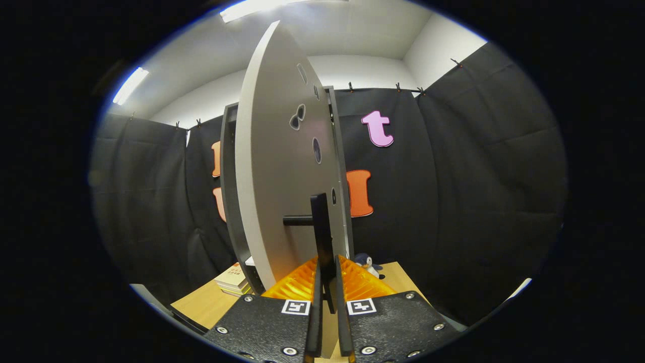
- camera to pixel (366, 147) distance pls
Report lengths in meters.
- Looks like 0.929 meters.
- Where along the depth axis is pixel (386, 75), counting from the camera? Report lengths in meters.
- About 1.024 meters from the camera.
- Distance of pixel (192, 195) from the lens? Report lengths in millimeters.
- The camera is 830 millimeters from pixel (192, 195).
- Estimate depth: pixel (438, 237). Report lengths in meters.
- The camera is 0.887 meters from pixel (438, 237).
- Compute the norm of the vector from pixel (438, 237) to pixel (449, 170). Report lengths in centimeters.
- Around 50.9 centimeters.
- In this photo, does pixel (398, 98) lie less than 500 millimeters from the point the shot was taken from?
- No
